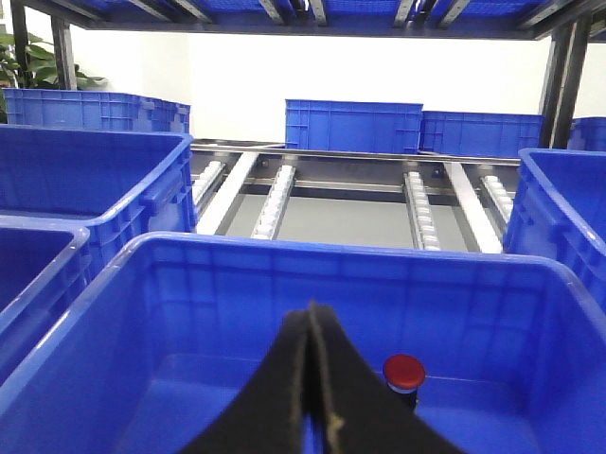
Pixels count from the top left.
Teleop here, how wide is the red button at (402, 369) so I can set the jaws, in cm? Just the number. 3.8
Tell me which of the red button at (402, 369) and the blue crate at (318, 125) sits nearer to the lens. red button
